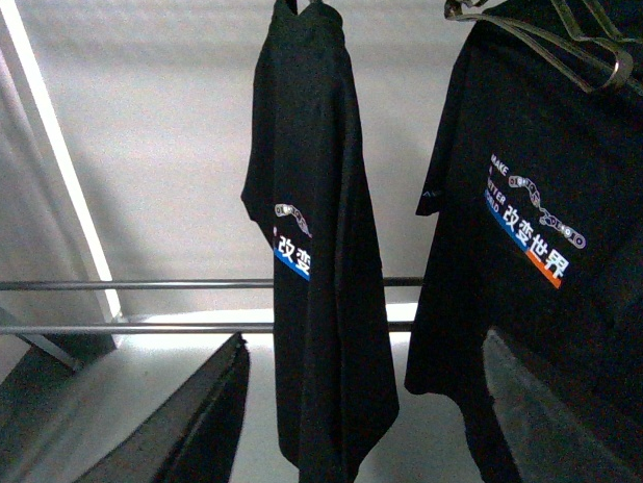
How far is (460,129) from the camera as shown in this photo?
0.647 metres

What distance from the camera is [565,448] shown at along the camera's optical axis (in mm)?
72

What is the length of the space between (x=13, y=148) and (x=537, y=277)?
1519mm

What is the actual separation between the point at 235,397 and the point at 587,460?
66mm

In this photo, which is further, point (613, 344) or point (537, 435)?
point (613, 344)

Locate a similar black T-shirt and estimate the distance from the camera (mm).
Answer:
[541,200], 519 mm

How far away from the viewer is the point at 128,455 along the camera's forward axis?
2.46 inches

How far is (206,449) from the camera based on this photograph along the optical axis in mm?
80

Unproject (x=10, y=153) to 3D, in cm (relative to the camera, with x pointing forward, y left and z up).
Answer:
(131.9, 99.3, 28.1)

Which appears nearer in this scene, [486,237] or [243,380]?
[243,380]

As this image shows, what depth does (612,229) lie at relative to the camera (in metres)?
0.400

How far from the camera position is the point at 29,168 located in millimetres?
1345

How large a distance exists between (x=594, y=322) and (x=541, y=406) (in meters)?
0.416

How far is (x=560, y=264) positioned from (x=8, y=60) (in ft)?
4.862

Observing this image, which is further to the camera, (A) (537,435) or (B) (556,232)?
(B) (556,232)

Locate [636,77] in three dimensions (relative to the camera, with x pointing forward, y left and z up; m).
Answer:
(0.322, -0.246, 0.128)

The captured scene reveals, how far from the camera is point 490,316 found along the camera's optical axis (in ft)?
2.167

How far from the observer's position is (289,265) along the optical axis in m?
0.493
